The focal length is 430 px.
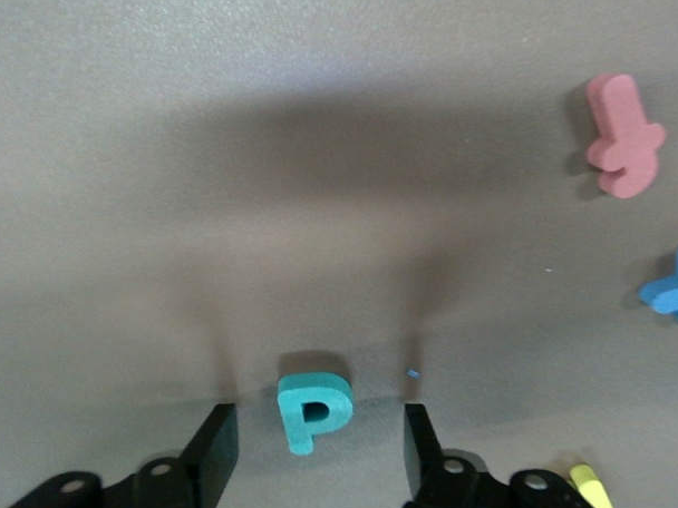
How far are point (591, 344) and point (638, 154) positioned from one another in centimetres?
6.8

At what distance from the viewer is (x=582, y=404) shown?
0.529 feet

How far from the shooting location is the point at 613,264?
13.8cm

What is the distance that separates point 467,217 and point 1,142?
0.135m

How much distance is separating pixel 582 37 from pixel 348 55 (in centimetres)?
6.2

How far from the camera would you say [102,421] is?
161 mm

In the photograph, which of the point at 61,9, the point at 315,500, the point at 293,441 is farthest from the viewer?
the point at 315,500

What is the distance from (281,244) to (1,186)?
0.269 feet

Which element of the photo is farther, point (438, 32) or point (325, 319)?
point (325, 319)

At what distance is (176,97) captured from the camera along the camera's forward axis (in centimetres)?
11.7

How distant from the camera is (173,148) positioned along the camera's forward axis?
0.122 meters

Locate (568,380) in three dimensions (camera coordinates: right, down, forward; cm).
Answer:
(8.5, 4.7, 15.6)

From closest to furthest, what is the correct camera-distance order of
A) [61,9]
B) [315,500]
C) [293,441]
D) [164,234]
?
1. [61,9]
2. [164,234]
3. [293,441]
4. [315,500]

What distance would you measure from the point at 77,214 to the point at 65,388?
0.068m

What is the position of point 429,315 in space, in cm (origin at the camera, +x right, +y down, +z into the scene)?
(3.1, 2.1, 14.5)

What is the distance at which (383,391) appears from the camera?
6.18 inches

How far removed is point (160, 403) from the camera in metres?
0.158

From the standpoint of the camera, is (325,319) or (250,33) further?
(325,319)

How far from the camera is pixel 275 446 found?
0.167 m

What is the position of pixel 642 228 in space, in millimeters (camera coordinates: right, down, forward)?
(96, -8, 133)

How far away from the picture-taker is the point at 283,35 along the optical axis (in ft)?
0.367

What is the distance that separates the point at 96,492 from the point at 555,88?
0.157 metres

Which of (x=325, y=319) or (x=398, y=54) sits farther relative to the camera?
(x=325, y=319)
